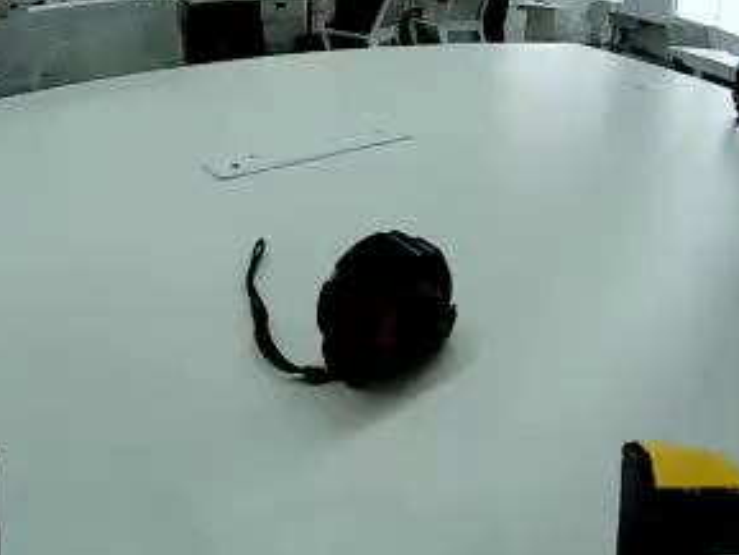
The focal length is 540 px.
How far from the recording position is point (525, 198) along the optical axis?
0.609 metres

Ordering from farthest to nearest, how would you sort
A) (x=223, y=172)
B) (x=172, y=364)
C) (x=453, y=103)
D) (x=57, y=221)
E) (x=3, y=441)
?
(x=453, y=103), (x=223, y=172), (x=57, y=221), (x=172, y=364), (x=3, y=441)

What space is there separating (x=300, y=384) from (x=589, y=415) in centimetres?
18.9

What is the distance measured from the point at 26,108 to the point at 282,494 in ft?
2.885

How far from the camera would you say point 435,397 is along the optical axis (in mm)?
339

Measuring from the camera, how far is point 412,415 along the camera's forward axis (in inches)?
12.77

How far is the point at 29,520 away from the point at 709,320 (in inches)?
20.62

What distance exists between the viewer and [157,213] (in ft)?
1.680

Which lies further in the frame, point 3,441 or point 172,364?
point 172,364

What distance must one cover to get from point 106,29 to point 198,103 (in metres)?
0.378

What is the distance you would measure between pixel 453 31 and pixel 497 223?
392.3cm

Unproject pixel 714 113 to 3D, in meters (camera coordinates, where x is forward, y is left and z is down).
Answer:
(1.153, -0.912, -0.388)

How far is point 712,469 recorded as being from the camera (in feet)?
0.306

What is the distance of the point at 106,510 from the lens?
241 millimetres

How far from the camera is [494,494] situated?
0.277m

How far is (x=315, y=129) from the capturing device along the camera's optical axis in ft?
2.505

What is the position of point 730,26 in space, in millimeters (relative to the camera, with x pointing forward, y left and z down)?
(4263, -3848, -2422)

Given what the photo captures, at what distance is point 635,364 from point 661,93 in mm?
1224

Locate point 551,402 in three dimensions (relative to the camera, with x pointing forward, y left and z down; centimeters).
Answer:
(33.7, -11.9, 8.5)

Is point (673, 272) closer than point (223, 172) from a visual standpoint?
Yes

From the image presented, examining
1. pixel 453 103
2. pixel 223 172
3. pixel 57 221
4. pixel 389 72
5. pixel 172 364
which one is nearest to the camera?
pixel 172 364

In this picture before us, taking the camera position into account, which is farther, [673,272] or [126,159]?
[126,159]

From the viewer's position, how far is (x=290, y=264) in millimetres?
456
